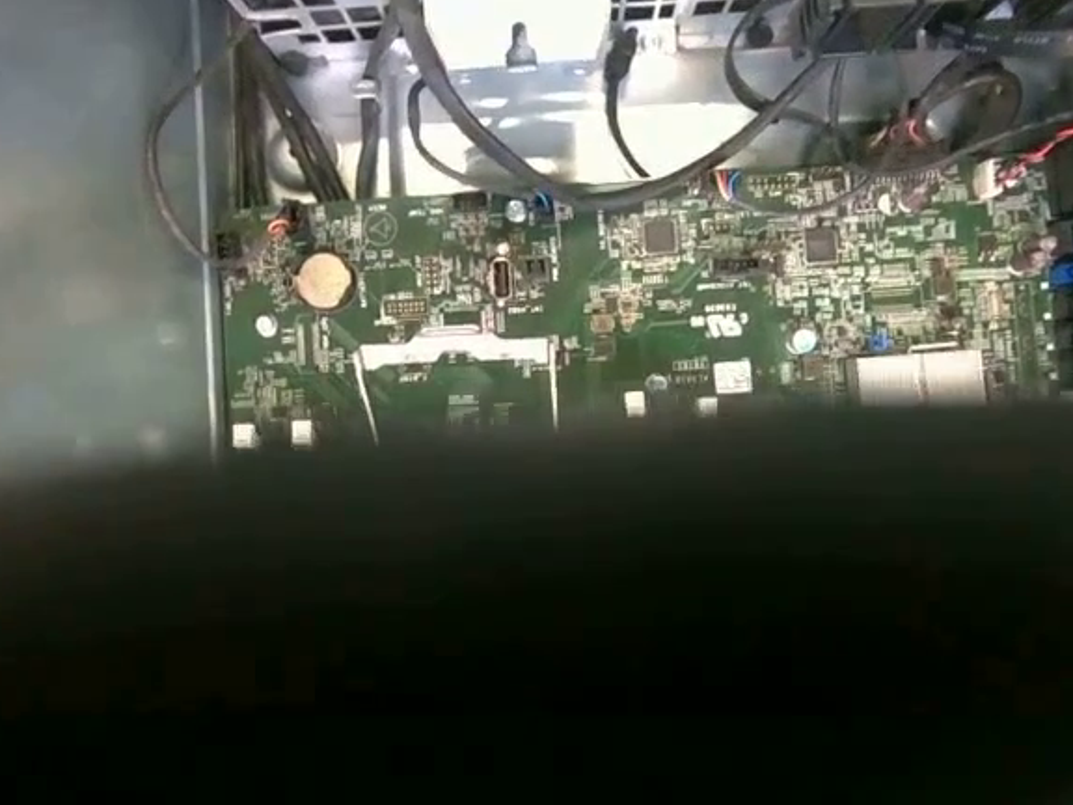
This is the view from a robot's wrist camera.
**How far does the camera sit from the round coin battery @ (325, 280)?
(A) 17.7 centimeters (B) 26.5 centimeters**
B

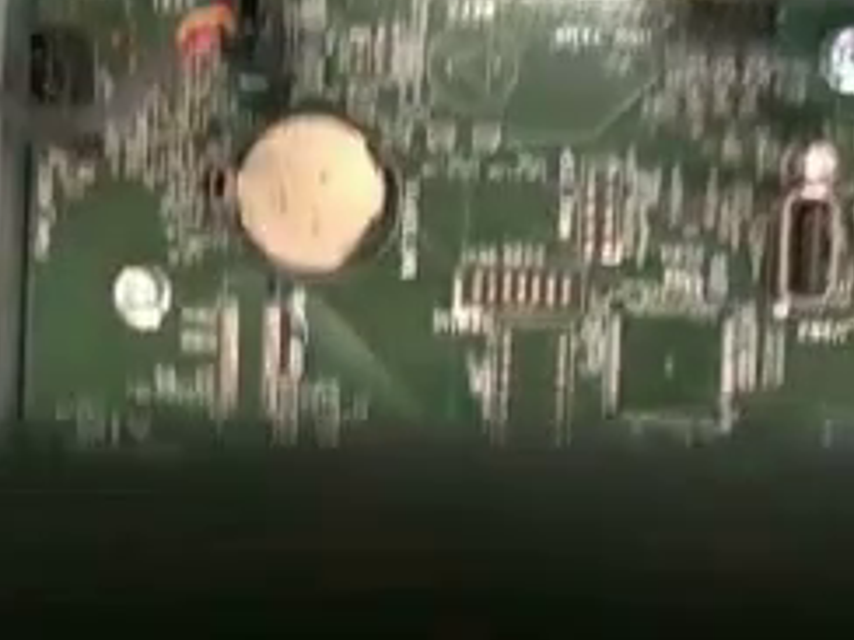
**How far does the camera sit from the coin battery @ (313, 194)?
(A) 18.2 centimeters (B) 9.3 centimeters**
A

